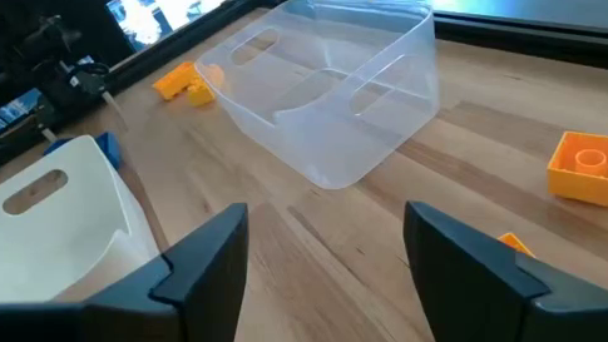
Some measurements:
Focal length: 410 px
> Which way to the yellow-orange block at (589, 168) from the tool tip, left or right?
Right.
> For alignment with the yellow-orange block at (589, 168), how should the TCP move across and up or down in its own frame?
144 millimeters right / 26 millimeters down.
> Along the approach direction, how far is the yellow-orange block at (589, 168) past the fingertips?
95 millimeters.
